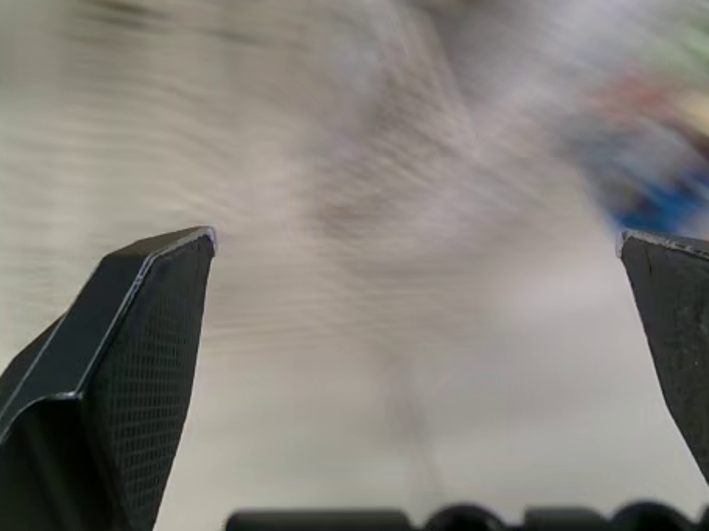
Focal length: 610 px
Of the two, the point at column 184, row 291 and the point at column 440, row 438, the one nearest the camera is the point at column 184, row 291.
